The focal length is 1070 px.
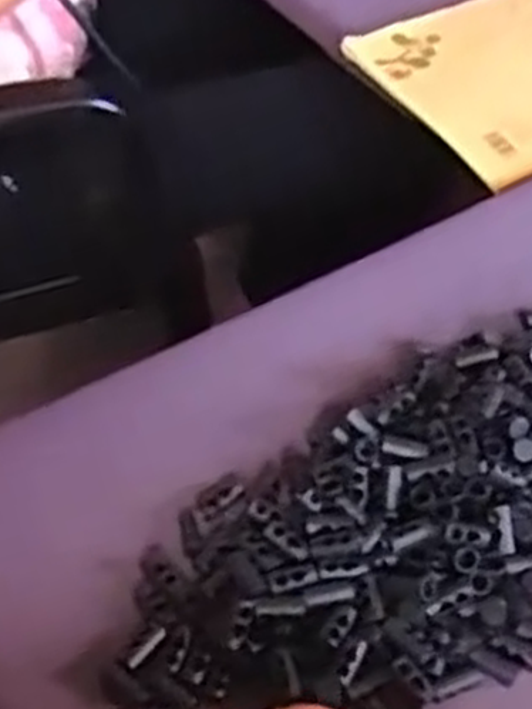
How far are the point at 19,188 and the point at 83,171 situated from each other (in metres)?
0.045

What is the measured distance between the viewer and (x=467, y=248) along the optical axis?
50.7 centimetres

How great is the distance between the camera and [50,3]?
2.499ft

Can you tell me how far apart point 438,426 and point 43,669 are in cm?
17.3

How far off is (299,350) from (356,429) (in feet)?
0.202

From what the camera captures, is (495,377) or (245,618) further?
(495,377)

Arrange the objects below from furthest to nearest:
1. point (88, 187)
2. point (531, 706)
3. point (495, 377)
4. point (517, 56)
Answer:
1. point (88, 187)
2. point (517, 56)
3. point (495, 377)
4. point (531, 706)

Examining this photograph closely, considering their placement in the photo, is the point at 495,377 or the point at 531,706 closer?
the point at 531,706

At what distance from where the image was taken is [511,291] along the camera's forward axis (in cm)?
49.5

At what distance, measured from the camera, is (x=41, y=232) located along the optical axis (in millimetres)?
785

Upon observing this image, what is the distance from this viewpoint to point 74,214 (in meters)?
0.783

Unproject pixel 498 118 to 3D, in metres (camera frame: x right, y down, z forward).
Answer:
(0.131, -0.131, 0.611)

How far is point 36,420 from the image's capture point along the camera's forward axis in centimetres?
44.2

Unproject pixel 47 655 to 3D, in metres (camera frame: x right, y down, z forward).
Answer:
(-0.078, 0.107, 0.377)

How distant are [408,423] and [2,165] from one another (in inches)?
16.57

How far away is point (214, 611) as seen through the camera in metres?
0.377

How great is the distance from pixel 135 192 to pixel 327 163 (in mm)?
141

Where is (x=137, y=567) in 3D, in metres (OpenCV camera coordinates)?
(-0.048, 0.079, 0.396)

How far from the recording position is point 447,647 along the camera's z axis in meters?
0.369

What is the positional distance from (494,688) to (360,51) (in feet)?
1.315

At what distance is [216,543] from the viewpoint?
39.8 centimetres

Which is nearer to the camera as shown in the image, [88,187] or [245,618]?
[245,618]

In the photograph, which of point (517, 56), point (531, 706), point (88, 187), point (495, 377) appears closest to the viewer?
point (531, 706)
